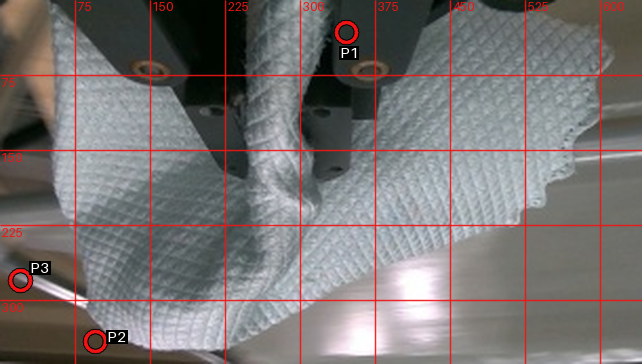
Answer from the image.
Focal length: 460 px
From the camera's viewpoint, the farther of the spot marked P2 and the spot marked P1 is the spot marked P2.
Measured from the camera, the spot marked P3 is 1.4m away.
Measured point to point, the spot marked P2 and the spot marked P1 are 1.6m apart.
